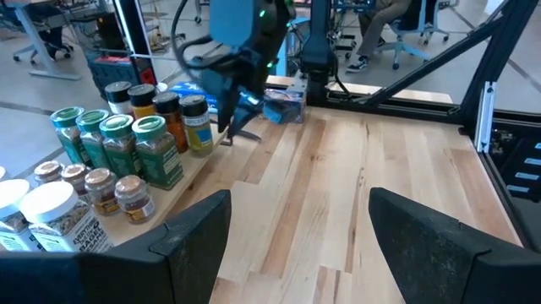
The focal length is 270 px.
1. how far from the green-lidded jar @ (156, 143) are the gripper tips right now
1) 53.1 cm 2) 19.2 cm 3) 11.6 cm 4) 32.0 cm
4)
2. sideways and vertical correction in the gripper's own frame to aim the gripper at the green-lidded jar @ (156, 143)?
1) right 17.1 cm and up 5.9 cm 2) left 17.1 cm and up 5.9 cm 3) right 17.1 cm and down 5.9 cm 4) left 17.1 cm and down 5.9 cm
4)
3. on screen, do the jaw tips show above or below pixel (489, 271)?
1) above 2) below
1)
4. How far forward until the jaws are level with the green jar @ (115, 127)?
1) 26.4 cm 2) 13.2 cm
1)
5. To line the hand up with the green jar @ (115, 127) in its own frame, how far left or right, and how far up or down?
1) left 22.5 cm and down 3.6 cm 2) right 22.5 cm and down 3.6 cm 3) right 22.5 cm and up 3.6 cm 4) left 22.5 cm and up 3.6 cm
1)
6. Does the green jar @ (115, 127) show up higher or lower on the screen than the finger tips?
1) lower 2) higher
2)
